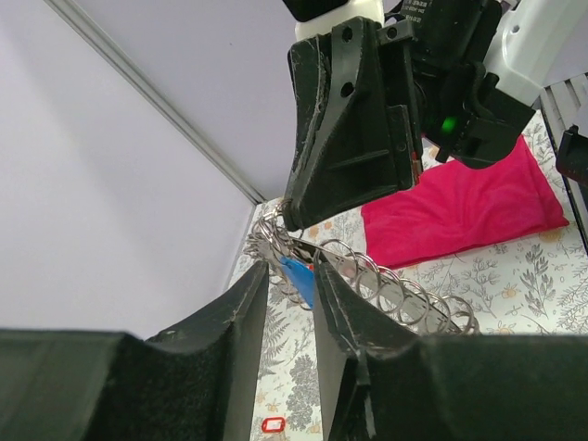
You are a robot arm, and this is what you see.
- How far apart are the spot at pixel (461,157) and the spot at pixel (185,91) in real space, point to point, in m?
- approx. 0.730 m
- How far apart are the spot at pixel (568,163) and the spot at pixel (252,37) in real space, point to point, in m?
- approx. 0.589 m
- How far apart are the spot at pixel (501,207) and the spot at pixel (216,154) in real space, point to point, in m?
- approx. 0.701 m
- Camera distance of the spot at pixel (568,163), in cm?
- approx. 41.9 cm
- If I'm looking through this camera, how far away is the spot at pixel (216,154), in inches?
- approx. 38.7 in
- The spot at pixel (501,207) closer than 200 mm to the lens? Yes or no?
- no
